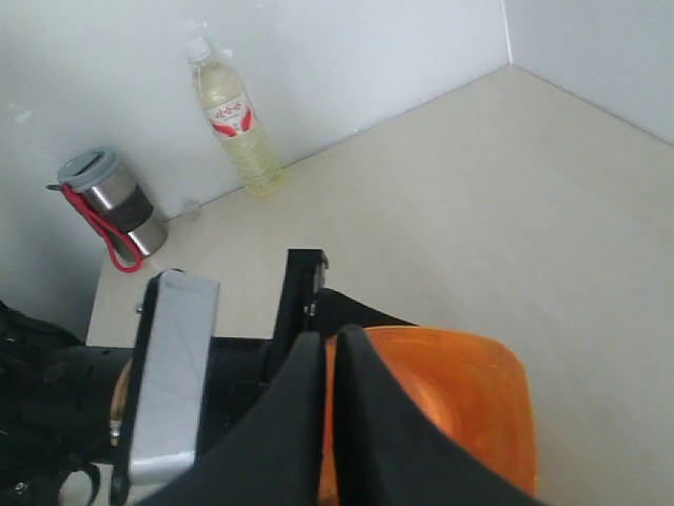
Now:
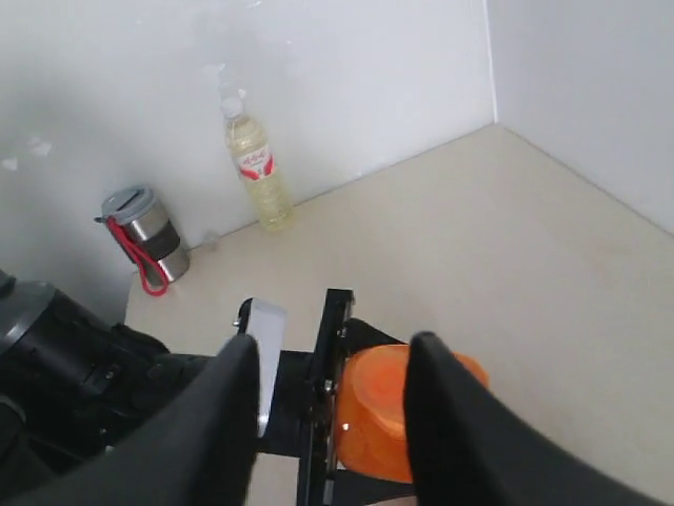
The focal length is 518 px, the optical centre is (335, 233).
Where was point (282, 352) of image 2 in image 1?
[217, 341]
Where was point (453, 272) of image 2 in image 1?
[464, 233]
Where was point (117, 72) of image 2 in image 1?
[60, 11]
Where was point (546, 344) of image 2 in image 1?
[581, 315]
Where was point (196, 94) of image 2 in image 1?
[156, 35]
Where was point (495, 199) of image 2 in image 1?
[513, 148]
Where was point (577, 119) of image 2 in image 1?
[612, 43]
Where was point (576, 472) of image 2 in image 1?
on the gripper
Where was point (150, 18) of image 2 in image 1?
out of view
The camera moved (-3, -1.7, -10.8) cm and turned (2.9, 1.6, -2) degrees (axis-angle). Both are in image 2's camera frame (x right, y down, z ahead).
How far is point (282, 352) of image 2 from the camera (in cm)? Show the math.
Same point in image 1: (217, 341)
Lens distortion: small
Without the rotation = (217, 341) rotated by (-2.9, -1.6, 2) degrees = (196, 365)
Disparity in x = 196 - 282 = -86 px
Pixels from centre = 196 - 335 = -139 px
Depth = (focal length * move right - pixels from centre * move ahead) / disparity = (518 * (-3) - (-139) * (-10.8)) / (-86) = (-1554 - 1501.2) / (-86) = -3055.2 / (-86) = 35.5 cm
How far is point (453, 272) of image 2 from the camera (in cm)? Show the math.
Same point in image 1: (464, 233)
Lens distortion: small
Without the rotation = (464, 233) rotated by (-2.9, -1.6, 2) degrees = (448, 263)
Disparity in y = 263 - 272 = -9 px, too small to triangulate
Depth by eye ≈ 70.3 cm
